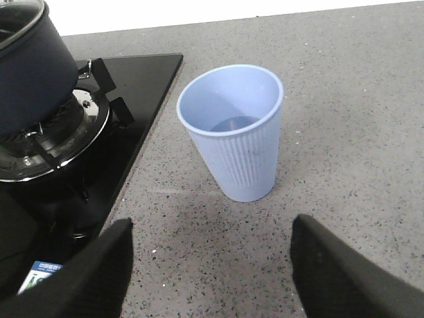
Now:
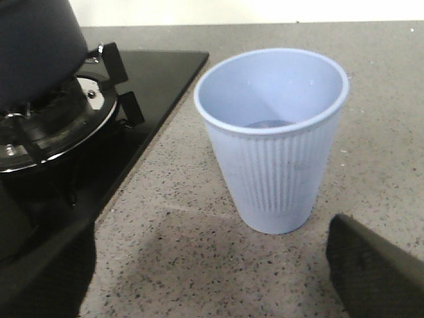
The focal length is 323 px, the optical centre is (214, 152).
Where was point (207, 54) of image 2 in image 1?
[181, 55]
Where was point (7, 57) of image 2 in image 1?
[20, 88]
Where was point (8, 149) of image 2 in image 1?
[26, 160]
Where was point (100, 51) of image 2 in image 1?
[89, 67]
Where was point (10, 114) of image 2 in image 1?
[28, 134]
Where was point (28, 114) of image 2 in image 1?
[41, 131]
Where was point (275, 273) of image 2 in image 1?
[252, 229]
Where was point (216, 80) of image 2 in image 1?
[192, 95]
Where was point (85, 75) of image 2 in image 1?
[78, 87]
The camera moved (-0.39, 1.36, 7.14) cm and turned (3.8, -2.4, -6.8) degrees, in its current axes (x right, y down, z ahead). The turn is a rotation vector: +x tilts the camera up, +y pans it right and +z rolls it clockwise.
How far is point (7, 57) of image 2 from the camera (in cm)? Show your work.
Match in image 1: (20, 88)
Lens distortion: small
Without the rotation = (20, 88) rotated by (-3.8, 2.4, 6.8) degrees = (48, 90)
Disparity in x = 48 - 7 = 41 px
Pixels from centre = 48 - 214 = -166 px
Depth = (focal length * move right - pixels from centre * move ahead) / disparity = (323 * (-0.39) - (-166) * 7.14) / 41 = (-125.97 - (-1185.24)) / 41 = 1059.27 / 41 = 25.8 cm
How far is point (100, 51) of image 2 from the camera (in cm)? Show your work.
Match in image 1: (89, 67)
Lens distortion: small
Without the rotation = (89, 67) rotated by (-3.8, 2.4, 6.8) degrees = (115, 78)
Disparity in y = 78 - 51 = 27 px
Pixels from centre = 78 - 152 = -74 px
Depth = (focal length * move down - pixels from centre * move ahead) / disparity = (323 * 1.36 - (-74) * 7.14) / 27 = (439.28 - (-528.36)) / 27 = 967.64 / 27 = 35.8 cm
